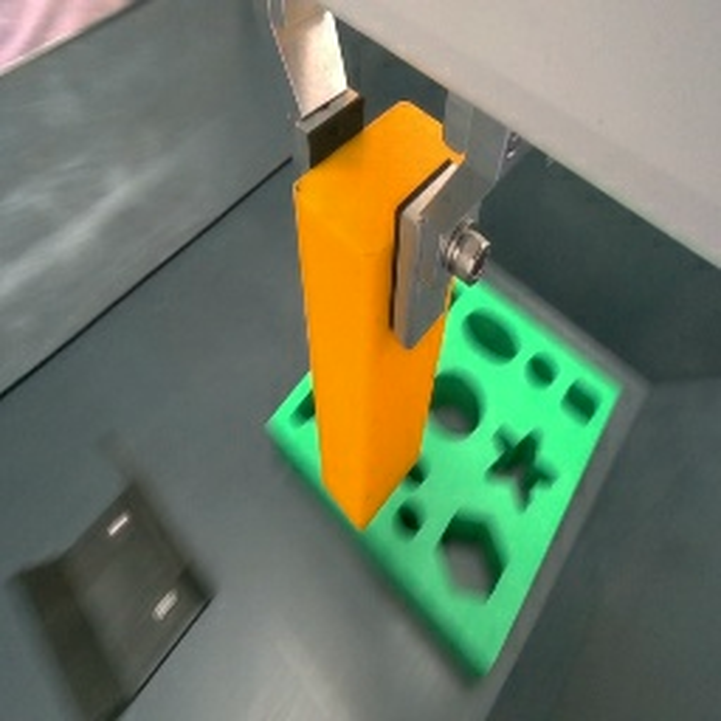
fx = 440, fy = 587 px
camera-nearest of point <192, 356> and point <544, 663>: point <544, 663>
point <136, 621> depth value: 36 cm
distance from camera to point <283, 468>: 43 cm
closer to viewer point <280, 435> vs point <578, 215>: point <280, 435>
viewer distance to point <573, 421>: 39 cm
direct distance point <544, 663>–point <192, 356>: 40 cm
